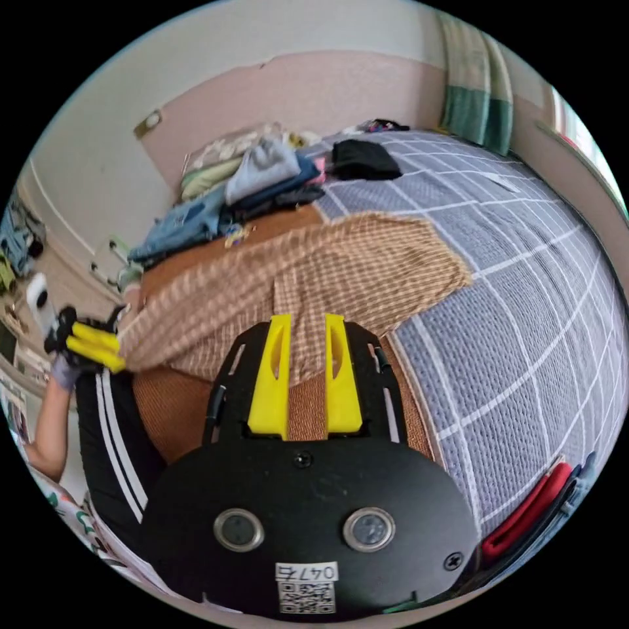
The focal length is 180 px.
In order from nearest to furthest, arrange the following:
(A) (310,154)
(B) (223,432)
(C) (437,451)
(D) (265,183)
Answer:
1. (B) (223,432)
2. (C) (437,451)
3. (D) (265,183)
4. (A) (310,154)

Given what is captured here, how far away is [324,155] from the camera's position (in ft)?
1.80

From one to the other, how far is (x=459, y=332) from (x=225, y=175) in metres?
0.84

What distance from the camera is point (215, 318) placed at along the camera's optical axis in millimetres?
288

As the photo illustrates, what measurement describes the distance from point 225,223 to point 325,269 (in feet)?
1.11

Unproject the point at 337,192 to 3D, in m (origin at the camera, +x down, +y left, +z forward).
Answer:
(-0.306, -0.048, 0.388)

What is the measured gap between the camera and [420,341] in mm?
223

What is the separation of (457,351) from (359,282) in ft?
0.56

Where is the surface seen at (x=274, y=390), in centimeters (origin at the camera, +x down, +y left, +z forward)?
(3.0, 1.8, 7.1)

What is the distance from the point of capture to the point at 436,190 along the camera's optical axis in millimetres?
347

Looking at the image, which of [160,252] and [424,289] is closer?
[424,289]

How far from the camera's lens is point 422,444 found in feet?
0.57

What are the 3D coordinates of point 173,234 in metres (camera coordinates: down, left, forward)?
(-0.245, 0.417, 0.405)

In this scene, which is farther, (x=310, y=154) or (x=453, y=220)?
(x=310, y=154)

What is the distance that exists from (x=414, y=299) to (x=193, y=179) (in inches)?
32.88

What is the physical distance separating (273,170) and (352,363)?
0.45 meters

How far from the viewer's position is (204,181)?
0.51 meters

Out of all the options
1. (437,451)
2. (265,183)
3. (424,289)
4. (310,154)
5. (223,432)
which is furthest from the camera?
(310,154)

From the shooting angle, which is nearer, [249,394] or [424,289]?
[249,394]

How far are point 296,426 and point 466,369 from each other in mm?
238

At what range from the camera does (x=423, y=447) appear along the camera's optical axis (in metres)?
0.17

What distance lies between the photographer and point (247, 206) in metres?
0.40

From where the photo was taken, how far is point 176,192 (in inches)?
29.78
